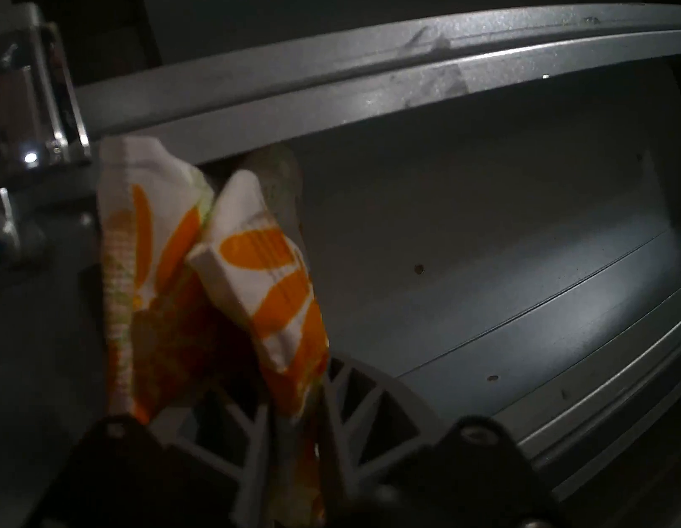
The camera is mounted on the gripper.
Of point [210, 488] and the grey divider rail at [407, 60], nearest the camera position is point [210, 488].
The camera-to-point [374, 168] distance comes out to 7.7 inches.
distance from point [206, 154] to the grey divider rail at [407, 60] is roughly 2.4 inches
